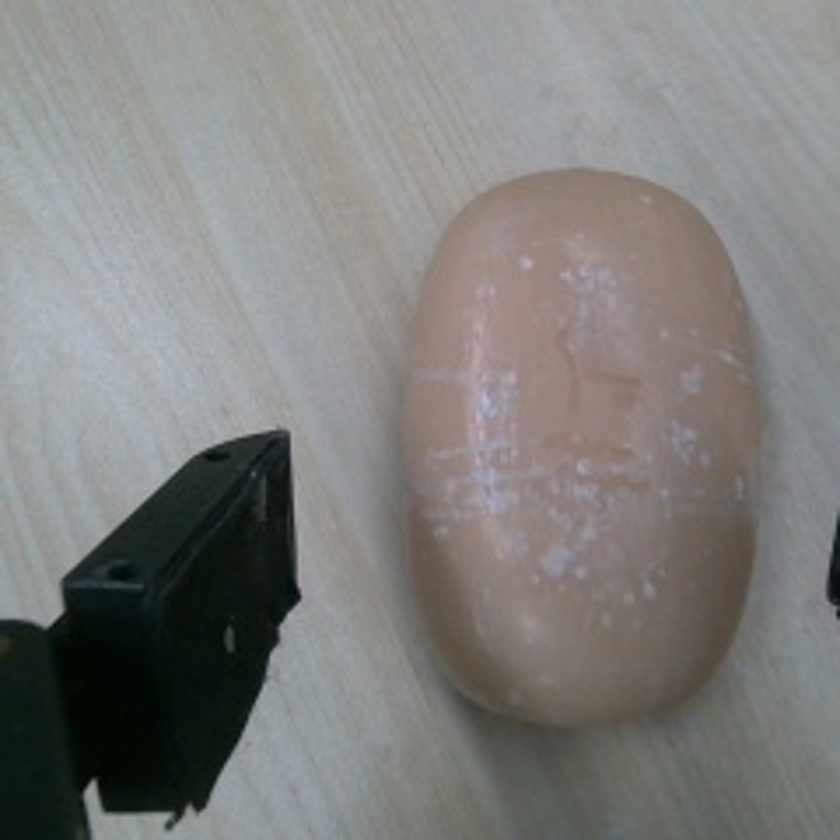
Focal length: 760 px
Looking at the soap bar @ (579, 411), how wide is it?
56 millimetres.

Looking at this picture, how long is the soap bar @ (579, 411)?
89 millimetres.

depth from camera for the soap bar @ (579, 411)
117 millimetres.

